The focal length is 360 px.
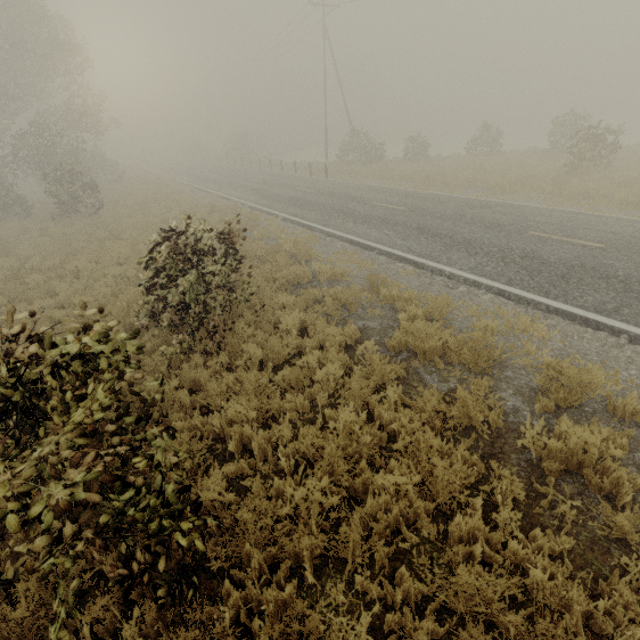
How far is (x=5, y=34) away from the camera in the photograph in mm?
22197

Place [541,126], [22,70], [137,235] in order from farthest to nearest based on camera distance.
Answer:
[541,126] → [22,70] → [137,235]

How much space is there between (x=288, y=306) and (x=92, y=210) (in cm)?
1991

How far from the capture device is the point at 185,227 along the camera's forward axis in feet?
22.0

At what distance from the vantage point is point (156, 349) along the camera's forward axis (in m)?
7.49

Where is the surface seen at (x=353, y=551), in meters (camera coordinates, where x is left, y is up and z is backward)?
(-0.34, -2.37, -3.78)

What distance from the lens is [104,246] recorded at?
15151 millimetres

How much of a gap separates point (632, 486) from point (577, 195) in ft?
50.2

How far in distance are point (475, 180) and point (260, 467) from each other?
20.1m

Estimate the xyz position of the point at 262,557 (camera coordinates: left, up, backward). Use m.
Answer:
(0.60, -2.43, -3.76)

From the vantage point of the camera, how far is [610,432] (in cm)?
440

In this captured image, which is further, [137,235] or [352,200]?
[352,200]

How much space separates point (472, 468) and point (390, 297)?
15.6 feet

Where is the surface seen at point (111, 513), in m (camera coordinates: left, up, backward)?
(1.58, -1.46, -2.72)

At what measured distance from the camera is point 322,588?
12.1 ft

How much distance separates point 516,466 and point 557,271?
5.90 metres

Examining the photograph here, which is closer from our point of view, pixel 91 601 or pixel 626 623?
pixel 626 623

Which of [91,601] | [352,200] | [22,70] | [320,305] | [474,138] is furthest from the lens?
[474,138]

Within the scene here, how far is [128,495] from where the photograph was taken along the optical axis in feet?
9.13

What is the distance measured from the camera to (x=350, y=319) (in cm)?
738

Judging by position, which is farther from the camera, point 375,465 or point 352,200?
point 352,200

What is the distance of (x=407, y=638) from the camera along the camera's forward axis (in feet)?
10.8
